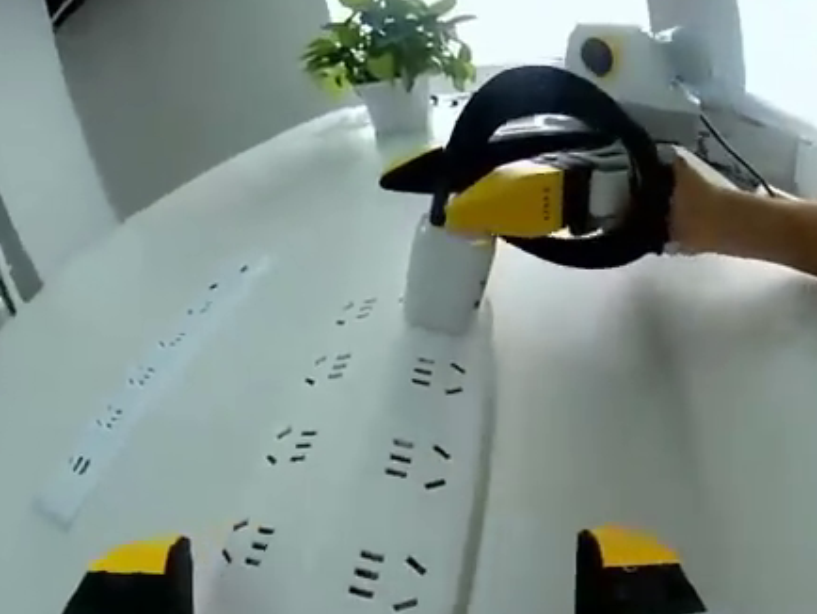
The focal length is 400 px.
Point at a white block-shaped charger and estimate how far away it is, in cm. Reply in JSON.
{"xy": [447, 274], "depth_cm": 16.6}
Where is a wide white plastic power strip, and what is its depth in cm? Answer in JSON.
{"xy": [375, 533], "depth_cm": 12.0}
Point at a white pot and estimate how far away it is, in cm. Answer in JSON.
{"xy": [398, 110], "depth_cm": 71.1}
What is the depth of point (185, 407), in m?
0.231
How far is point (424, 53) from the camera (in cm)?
60.4
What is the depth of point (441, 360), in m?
0.177
